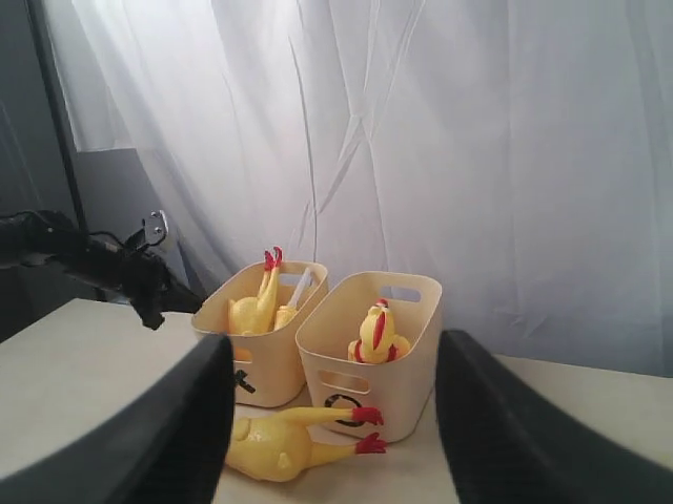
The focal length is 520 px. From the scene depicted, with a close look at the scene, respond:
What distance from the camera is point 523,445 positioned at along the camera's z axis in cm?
7.3

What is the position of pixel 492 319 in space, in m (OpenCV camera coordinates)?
(0.305, 0.175, 1.005)

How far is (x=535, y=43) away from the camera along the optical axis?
780mm

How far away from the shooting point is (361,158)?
97.4cm

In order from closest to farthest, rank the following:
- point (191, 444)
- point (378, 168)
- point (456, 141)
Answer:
point (191, 444), point (456, 141), point (378, 168)

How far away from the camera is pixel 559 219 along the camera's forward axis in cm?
87.1

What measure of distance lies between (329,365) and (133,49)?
0.844 metres

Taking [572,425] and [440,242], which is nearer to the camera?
[572,425]

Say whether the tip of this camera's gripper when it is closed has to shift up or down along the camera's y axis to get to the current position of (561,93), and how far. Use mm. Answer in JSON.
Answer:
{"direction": "up", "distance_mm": 238}

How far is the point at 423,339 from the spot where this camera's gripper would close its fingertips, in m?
0.640

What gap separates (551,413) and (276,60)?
3.172ft

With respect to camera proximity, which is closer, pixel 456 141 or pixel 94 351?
pixel 456 141

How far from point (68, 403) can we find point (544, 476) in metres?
1.018

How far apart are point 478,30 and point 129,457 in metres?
0.846

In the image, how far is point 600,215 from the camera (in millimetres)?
841

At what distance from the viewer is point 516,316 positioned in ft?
3.215

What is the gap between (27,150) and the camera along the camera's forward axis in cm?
175.6

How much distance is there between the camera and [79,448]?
7.3cm

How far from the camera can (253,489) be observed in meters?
0.692

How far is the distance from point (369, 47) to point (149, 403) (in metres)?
0.872

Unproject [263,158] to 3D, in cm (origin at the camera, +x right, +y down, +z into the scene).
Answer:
(-14.9, -14.9, 108.2)

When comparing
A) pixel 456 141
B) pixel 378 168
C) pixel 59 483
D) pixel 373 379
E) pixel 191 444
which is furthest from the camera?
pixel 378 168

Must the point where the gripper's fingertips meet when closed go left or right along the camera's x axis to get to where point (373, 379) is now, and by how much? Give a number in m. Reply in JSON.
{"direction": "right", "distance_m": 0.051}

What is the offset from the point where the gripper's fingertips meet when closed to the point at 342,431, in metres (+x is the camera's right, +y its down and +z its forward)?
(0.011, 0.260, 0.631)

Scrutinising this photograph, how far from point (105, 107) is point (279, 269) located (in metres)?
0.665

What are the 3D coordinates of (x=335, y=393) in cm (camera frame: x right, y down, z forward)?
(0.1, 22.7, 71.7)
